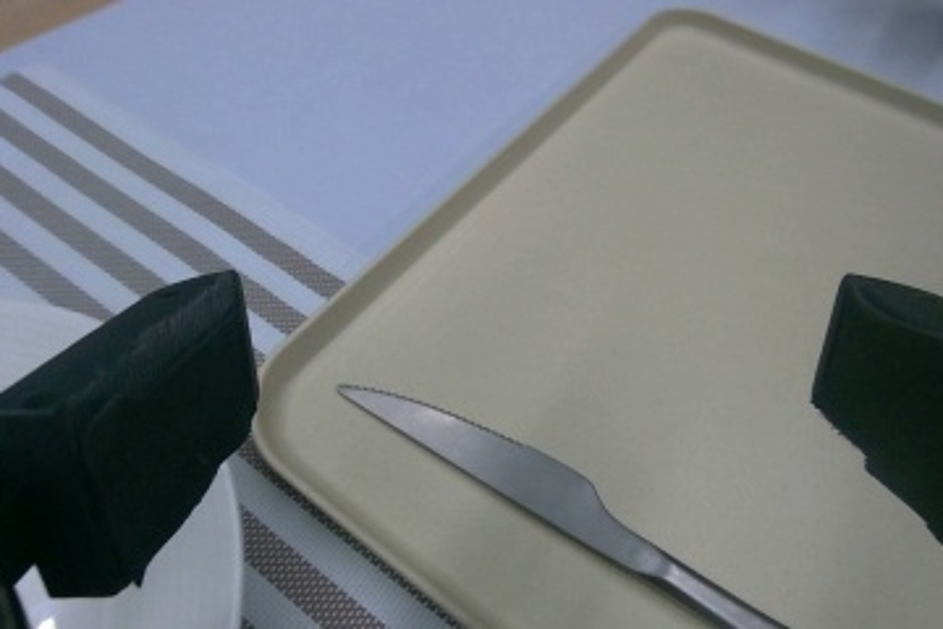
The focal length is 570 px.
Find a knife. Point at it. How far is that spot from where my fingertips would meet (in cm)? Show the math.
Where the fingertips would meet: pixel (546, 325), depth ≈ 11.2 cm
Knife: pixel (556, 494), depth ≈ 19.7 cm
Ahead = object depth - fingertip depth = 19.7 - 11.2 = 8.5 cm
Right of the fingertips ≈ 1.1 cm
Down from the fingertips ≈ 6.0 cm
Total distance = √(ahead² + right² + down²) = √(8.5² + 1.1² + 6.0²) = 10.5 cm
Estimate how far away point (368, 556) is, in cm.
18.4
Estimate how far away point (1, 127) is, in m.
0.28
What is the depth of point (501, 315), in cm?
24.0
